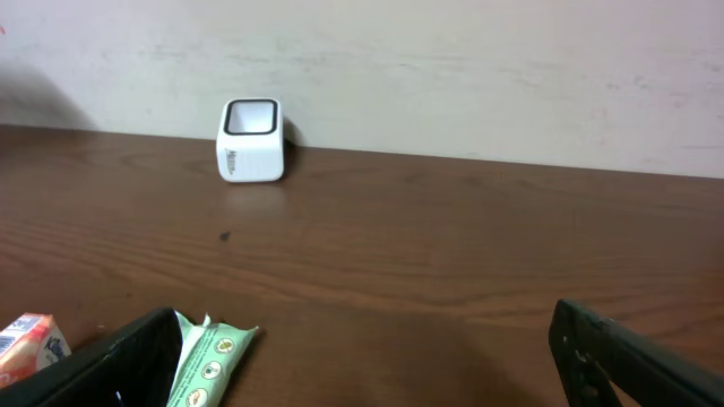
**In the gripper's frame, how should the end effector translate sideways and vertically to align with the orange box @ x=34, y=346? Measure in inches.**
left: 7.9 in; down: 4.1 in

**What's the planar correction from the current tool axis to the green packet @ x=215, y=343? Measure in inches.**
left: 3.9 in; down: 4.8 in

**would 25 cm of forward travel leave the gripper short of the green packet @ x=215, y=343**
no

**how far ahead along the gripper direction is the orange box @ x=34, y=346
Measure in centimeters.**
9.4 cm

